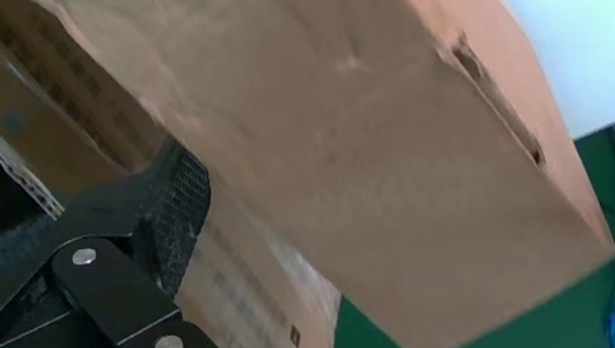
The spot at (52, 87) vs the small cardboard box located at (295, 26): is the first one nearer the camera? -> Nope
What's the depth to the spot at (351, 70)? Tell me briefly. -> Depth: 10.7 cm.
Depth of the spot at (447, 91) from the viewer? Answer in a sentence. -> I'd estimate 10.7 cm.
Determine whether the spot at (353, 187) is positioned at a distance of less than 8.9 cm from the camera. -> Nope
